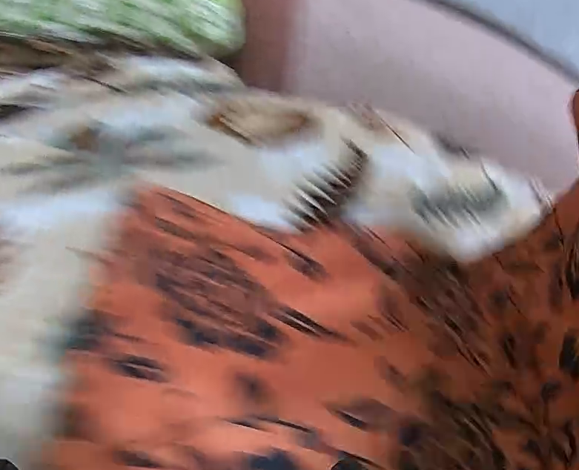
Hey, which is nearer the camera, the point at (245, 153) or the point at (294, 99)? The point at (245, 153).
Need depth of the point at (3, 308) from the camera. 21.9 cm.
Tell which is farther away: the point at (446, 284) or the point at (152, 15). The point at (152, 15).
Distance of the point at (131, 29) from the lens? 53.6 cm.
